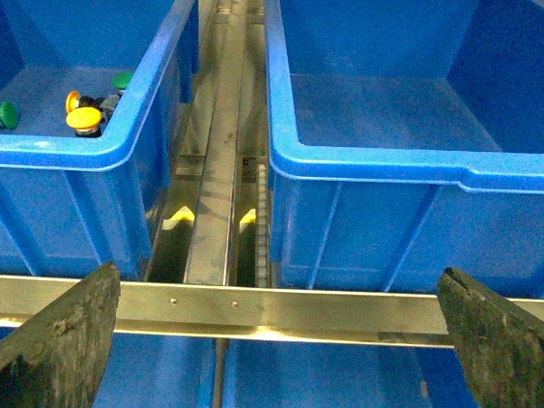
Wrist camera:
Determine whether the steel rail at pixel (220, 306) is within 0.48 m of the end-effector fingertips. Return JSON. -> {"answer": true}
